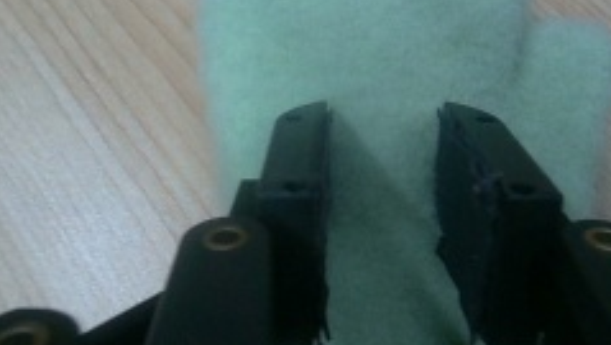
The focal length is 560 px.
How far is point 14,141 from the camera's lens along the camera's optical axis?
5.20 inches

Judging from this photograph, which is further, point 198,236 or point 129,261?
point 129,261

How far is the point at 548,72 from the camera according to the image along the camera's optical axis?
10.3 cm

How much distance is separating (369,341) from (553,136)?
49mm

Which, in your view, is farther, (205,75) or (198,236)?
(205,75)

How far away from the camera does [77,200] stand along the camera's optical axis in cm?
12.7

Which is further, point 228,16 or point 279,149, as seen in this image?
point 228,16

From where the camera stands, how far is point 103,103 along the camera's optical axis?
0.435ft

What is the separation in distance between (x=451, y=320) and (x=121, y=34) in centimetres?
10.1

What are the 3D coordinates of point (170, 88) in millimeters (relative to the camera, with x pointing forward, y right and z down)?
(132, -32, -20)

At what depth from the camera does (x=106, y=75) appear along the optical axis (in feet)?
0.441

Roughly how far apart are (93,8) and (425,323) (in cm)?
10.9

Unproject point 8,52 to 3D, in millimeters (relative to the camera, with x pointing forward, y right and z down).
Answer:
(139, -74, -30)

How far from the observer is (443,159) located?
0.095 metres

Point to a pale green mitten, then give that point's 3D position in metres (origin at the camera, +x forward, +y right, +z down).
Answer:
(364, 1), at (0.114, 0.012, -0.036)

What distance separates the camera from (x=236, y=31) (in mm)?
118

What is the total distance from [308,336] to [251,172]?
0.039 m

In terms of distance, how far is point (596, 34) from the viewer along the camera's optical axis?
4.78 inches
